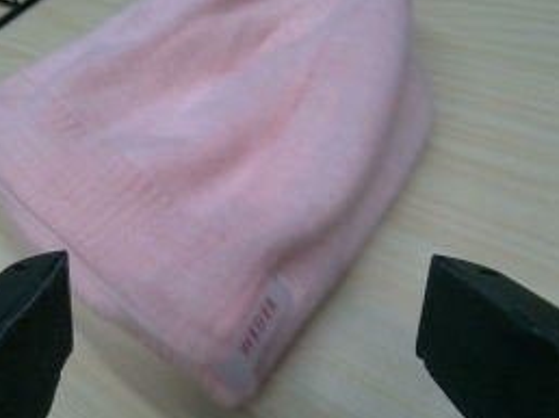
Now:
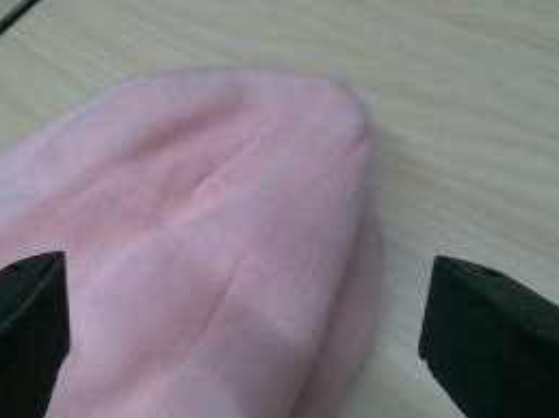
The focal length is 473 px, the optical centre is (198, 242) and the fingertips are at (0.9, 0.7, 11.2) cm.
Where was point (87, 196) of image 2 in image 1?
[174, 41]
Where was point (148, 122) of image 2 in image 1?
out of view
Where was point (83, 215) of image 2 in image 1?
[169, 60]
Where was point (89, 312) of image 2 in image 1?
[184, 122]
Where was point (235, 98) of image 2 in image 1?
out of view
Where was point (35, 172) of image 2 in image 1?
[125, 31]
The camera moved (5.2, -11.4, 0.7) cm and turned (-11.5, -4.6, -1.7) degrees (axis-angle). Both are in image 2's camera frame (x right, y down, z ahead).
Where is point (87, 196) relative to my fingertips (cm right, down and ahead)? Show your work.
In image 1: (174, 41)
Lens distortion: small
Corrected for the turn = (174, 41) rotated by (11.5, 4.6, 1.7) degrees = (220, -83)
Shift in y = -83 - 196 = -279 px
Pixels from centre = -83 - 242 = -325 px
Depth = (focal length * move down - pixels from centre * move ahead) / shift = (473 * (-11.4) - (-325) * 0.7) / (-279) = (-5392.2 - (-227.5)) / (-279) = -5164.7 / (-279) = 18.5 cm
Right of the camera = (x - centre x) * depth / focal length = (87 - 198) * 18.5 / 473 = -4.3 cm
Down from the camera = (y - centre y) * depth / focal length = (196 - 242) * 18.5 / 473 = -1.8 cm
Offset = (right, down, depth) - fingertips = (-4.3, -1.8, 18.5) - (0.9, 0.7, 11.2) = (-5.2, -2.5, 7.3) cm
Between the fingers? no
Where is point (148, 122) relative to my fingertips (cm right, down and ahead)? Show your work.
In image 1: out of view, so can't triangulate
Estimated depth ≈ 18.6 cm
Right of the camera = (x - centre x) * depth / focal length = (148 - 198) * 18.6 / 473 = -2.0 cm
Down from the camera = (y - centre y) * depth / focal length = (122 - 242) * 18.6 / 473 = -4.7 cm
Offset = (right, down, depth) - fingertips = (-2.0, -4.7, 18.6) - (0.9, 0.7, 11.2) = (-2.9, -5.4, 7.4) cm
Between the fingers? no
